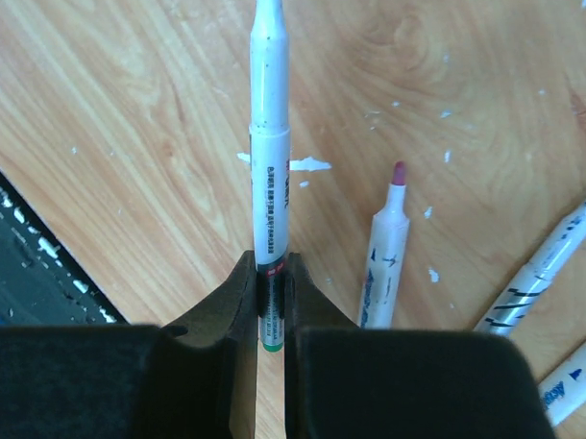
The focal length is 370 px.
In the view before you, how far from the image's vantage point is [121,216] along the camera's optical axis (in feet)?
0.516

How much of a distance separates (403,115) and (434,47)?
0.072 ft

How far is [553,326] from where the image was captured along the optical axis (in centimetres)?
14.3

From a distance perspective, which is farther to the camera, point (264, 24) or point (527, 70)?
point (527, 70)

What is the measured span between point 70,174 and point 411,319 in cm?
15.3

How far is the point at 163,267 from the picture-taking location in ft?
0.539

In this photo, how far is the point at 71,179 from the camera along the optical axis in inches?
6.06

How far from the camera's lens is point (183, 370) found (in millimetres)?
47

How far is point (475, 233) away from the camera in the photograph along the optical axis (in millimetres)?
134

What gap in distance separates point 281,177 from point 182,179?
0.066 meters

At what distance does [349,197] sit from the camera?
0.137 metres

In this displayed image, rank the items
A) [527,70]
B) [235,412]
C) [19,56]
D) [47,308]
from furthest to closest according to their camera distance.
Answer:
[47,308], [19,56], [527,70], [235,412]

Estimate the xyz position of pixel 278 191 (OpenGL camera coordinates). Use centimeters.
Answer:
(-0.4, 0.7, -9.6)

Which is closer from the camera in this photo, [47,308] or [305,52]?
[305,52]

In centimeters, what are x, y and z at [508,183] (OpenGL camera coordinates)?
(7.3, 1.2, -12.5)

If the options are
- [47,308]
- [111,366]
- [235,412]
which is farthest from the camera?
[47,308]

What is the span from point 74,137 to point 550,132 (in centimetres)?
17.1

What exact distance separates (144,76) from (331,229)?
3.46 inches

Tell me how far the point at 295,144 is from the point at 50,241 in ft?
0.409

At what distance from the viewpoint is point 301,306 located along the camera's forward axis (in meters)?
0.091

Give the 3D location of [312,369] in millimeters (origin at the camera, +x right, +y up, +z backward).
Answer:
(2, -13, -33)

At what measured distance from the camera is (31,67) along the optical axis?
0.138 metres

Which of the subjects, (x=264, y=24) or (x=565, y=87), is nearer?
(x=264, y=24)
